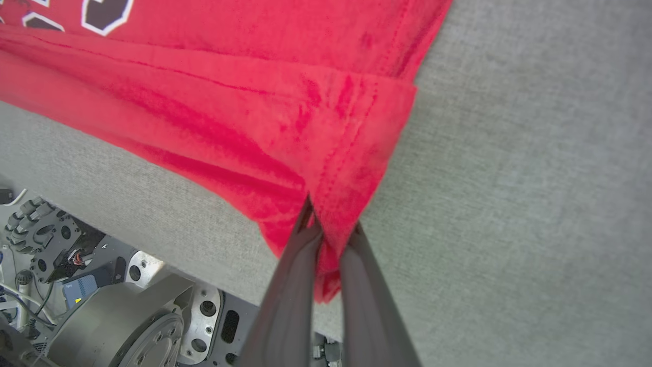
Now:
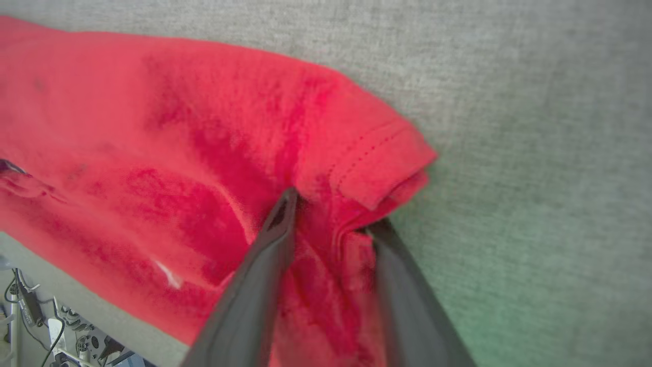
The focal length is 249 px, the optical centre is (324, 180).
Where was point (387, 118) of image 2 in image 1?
moved
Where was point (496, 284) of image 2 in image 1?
[452, 128]
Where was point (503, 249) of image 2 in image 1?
[459, 97]
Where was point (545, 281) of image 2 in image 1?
[489, 125]
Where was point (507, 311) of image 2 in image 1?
[458, 152]
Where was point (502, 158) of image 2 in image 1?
[464, 20]
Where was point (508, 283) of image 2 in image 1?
[461, 127]
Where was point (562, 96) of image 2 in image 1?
out of view
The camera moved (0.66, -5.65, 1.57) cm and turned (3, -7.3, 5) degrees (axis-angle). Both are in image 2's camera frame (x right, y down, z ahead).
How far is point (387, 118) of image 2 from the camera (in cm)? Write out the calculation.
In image 1: it moved, so can't triangulate
Estimated depth ~ 8.0 cm
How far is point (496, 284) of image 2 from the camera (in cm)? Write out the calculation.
In image 1: (452, 128)
Lens distortion: small
With the camera's turn undone = (452, 128) rotated by (-3, 7.3, -5) degrees = (488, 125)
Parallax in y = 125 - 284 = -159 px
Pixels from centre = 125 - 180 = -55 px
Depth = (focal length * move down - pixels from centre * move ahead) / parallax = (249 * (-5.65) - (-55) * 1.57) / (-159) = (-1406.85 - (-86.35)) / (-159) = -1320.5 / (-159) = 8.3 cm
